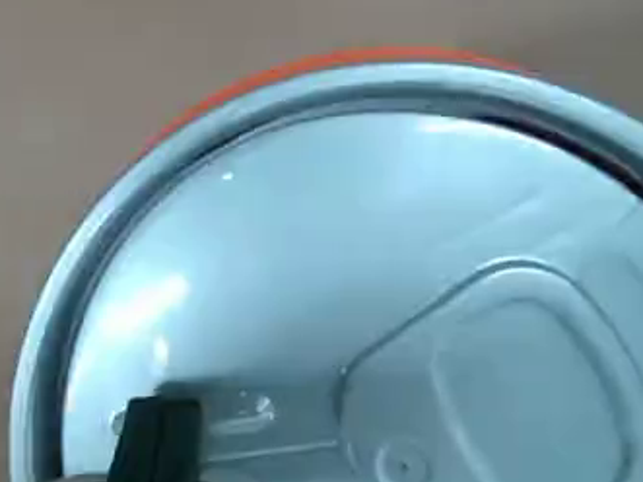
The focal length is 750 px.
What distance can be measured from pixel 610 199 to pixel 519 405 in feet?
0.146

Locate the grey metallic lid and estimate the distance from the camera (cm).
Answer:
[459, 337], 15.9 cm

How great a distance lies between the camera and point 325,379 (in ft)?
0.526

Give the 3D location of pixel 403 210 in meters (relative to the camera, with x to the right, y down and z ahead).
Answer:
(0.016, -0.006, 0.156)

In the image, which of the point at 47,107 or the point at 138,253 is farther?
the point at 47,107

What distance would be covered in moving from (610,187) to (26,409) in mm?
129

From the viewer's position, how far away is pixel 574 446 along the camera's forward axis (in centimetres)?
16.1

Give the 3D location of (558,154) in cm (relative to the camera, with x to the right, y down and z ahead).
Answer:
(4.5, -1.7, 15.3)

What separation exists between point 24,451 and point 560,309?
11.7 cm

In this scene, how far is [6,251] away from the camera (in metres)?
0.363

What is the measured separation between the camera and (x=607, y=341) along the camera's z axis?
0.158 m

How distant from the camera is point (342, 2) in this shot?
0.344 meters

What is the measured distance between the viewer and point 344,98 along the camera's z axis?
153mm

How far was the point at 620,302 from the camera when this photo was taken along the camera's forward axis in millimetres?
158

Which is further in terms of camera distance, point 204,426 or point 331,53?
point 331,53

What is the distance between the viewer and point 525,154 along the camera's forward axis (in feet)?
0.502

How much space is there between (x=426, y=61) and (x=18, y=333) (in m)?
0.291

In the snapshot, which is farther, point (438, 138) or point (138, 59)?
point (138, 59)
